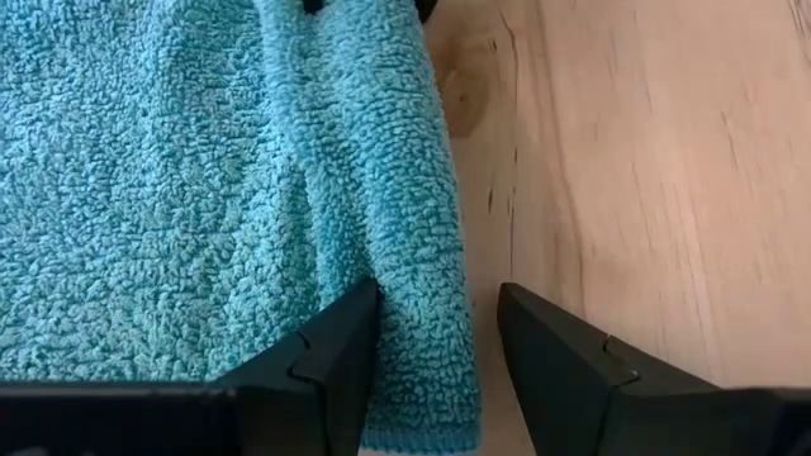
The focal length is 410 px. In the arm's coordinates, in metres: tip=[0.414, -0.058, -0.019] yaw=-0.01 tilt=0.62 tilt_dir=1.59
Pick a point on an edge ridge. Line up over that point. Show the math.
Edge ridge: pixel (418, 318)
Where the gripper would land: (446, 303)
Offset right in the picture ≈ -0.007 m
Offset up in the picture ≈ -0.004 m
Picture right, in the arm's axes = (cos(yaw), sin(yaw)) = (cos(-0.01), sin(-0.01)) = (1.000, -0.010)
Picture up, in the arm's axes = (-sin(yaw), cos(yaw)) = (0.010, 1.000)
Move = offset right × picture right + offset up × picture up = -0.007 × (1.000, -0.010) + (-0.004) × (0.010, 1.000) = (-0.007, -0.004) m
Target = tip + move = (0.414, -0.058) + (-0.007, -0.004) = (0.407, -0.062) m
Distance to move = √((-0.007)² + (-0.004)²) = 0.008 m
Lined up before moving (within 0.02 m)? 0.008 < 0.02, so yes
